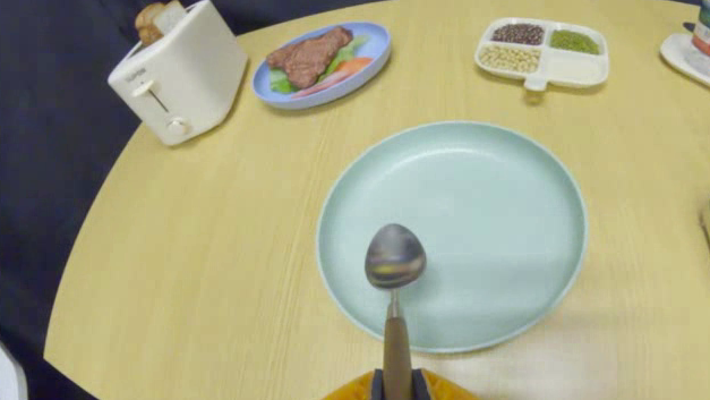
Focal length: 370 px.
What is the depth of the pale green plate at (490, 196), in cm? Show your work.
True size ≈ 20.4 cm
Edge pixels: (317, 237), (587, 237)
Apparent size = 587 − 317 = 270 px
Distance from the camera = focal length × true size ÷ apparent size = 370 × 20.4 ÷ 270 = 28.0 cm
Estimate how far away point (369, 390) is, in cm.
12.2
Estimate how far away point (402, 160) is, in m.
0.32
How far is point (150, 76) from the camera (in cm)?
31.5
